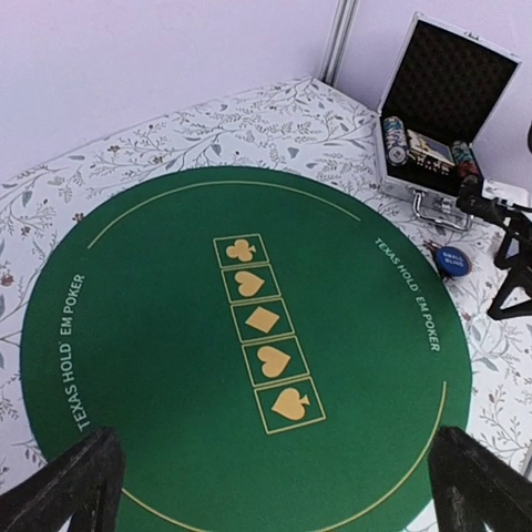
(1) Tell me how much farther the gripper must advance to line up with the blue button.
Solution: 14 inches
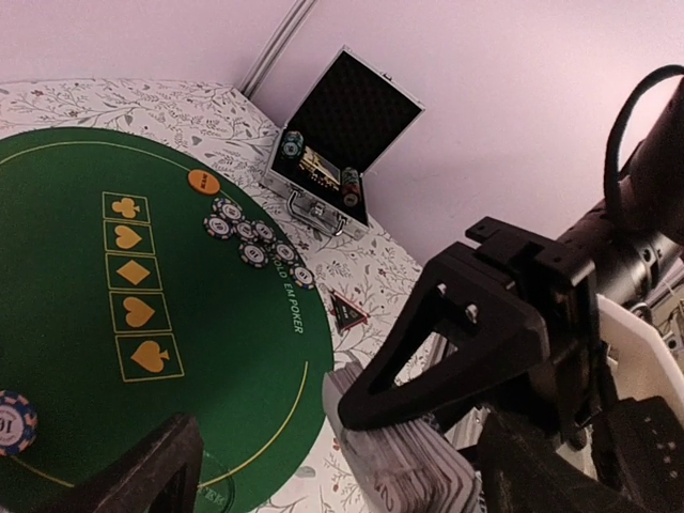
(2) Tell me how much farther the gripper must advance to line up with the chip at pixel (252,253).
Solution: 13 inches
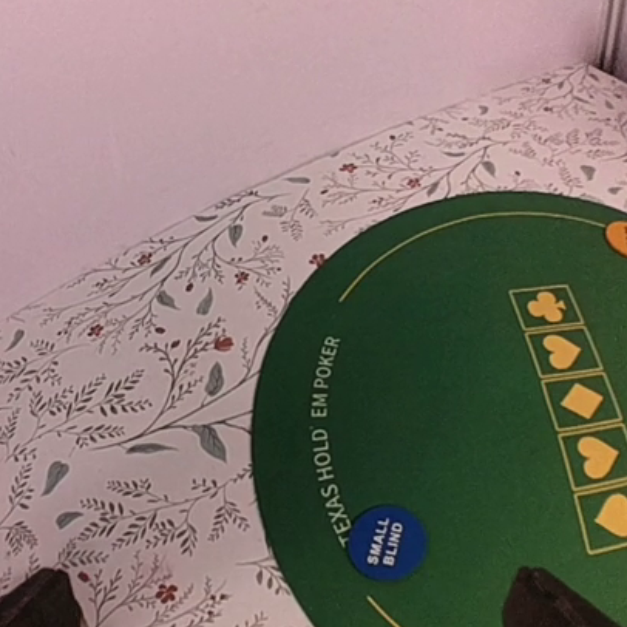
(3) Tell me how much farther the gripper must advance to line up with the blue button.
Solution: 6 inches
